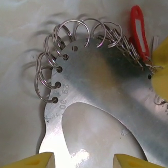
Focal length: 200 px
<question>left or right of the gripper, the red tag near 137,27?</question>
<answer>right</answer>
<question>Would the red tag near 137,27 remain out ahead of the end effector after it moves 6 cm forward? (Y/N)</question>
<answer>Y</answer>
